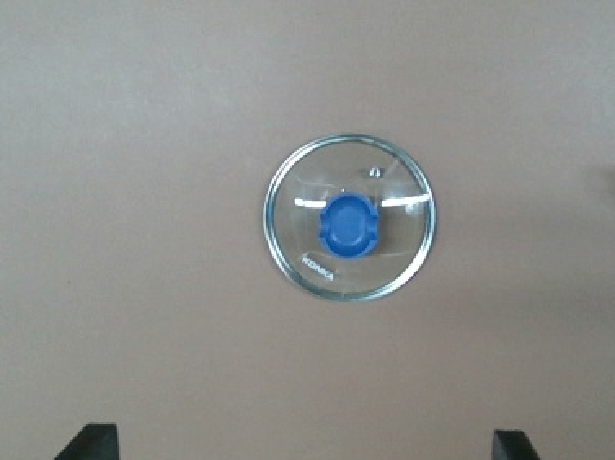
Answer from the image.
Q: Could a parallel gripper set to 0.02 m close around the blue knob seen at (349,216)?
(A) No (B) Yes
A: A
